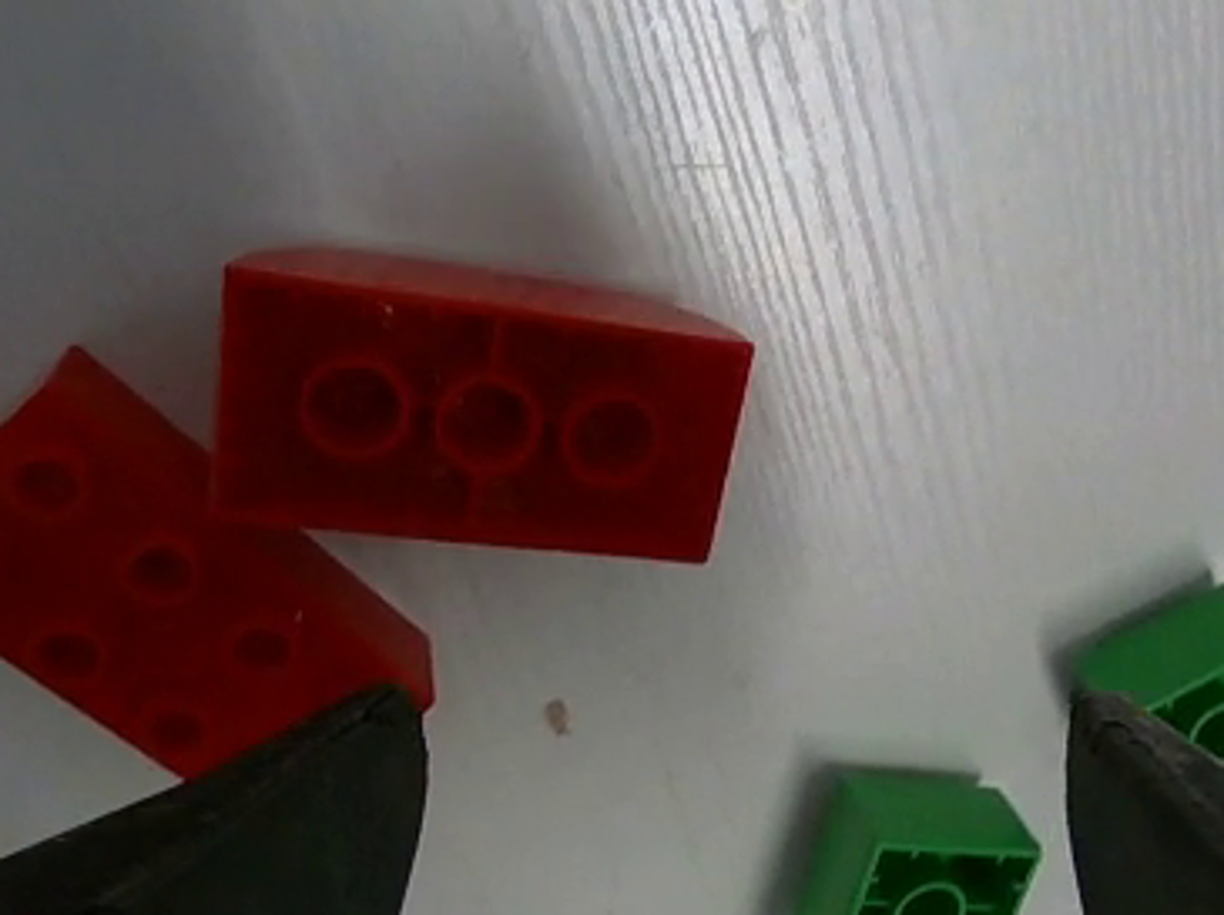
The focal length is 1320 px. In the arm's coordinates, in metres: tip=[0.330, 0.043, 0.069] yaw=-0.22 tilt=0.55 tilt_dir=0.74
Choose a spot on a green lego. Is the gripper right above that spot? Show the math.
Green lego: at (910, 909)
Where the gripper would land: (659, 583)
Offset right in the image ≈ 0.043 m
Offset up in the image ≈ -0.072 m
Image right, in the arm's axes = (cos(yaw), sin(yaw)) = (cos(-0.22), sin(-0.22)) = (0.976, -0.218)
Image up, in the arm's axes = (-sin(yaw), cos(yaw)) = (0.218, 0.976)
Move = offset right × image right + offset up × image up = 0.043 × (0.976, -0.218) + (-0.072) × (0.218, 0.976) = (0.026, -0.080) m
Target = tip + move = (0.330, 0.043) + (0.026, -0.080) = (0.356, -0.037) m
Length of the move = √(0.026² + (-0.080)²) = 0.084 m
Lined up (within 0.02 m)? 0.084 ≥ 0.02, so no
